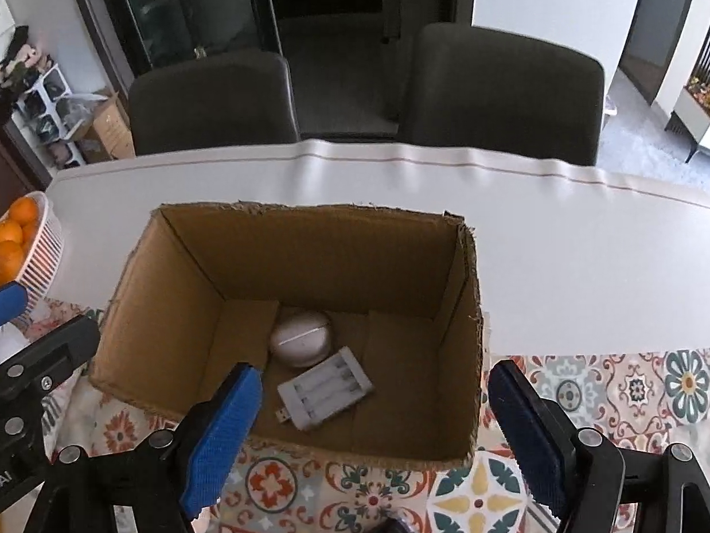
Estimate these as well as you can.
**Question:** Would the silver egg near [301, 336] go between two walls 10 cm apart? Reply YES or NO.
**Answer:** YES

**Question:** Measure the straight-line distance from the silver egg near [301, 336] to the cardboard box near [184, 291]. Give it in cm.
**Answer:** Around 11.3 cm, point to point.

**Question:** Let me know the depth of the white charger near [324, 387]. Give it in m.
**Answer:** The camera is 0.288 m from the white charger near [324, 387].

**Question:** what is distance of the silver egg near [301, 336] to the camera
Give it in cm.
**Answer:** Roughly 30.6 cm from the viewpoint.

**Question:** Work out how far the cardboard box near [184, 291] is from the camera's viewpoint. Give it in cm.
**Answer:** Estimated at 28.1 cm.

